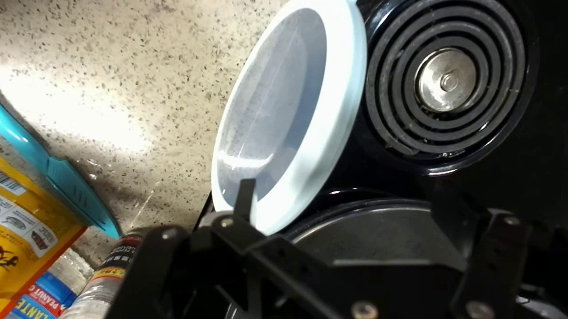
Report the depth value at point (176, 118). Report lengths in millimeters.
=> About 328 millimeters.
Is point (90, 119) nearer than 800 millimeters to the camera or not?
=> Yes.
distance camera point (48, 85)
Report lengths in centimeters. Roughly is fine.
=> About 31 centimeters.
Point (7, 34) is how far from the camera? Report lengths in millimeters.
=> About 289 millimeters.
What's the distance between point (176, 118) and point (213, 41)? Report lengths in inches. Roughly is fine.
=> About 3 inches.
